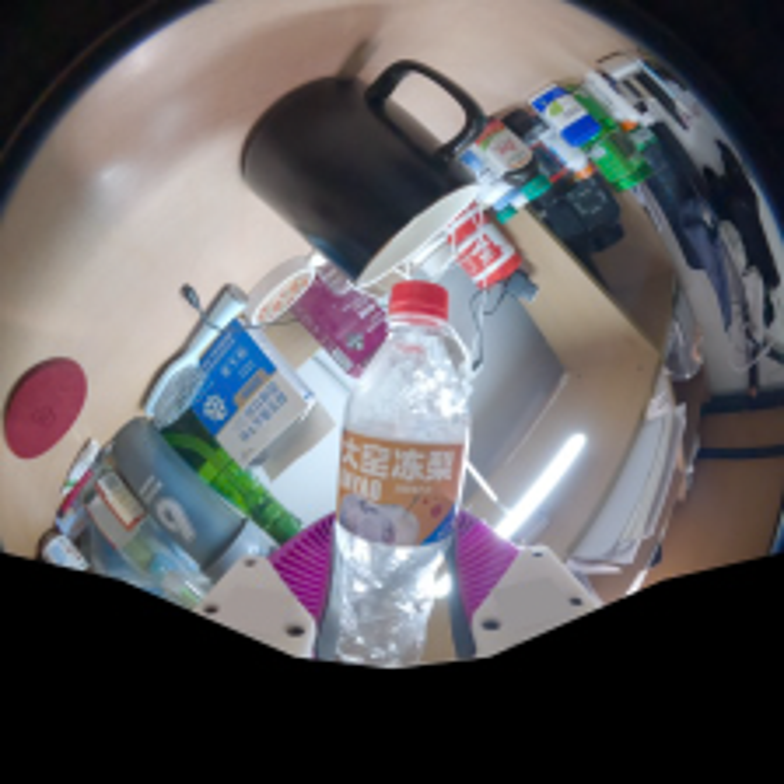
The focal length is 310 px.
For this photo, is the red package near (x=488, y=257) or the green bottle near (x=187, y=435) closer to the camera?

The green bottle.

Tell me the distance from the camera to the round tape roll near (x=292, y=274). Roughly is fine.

Around 0.29 metres.

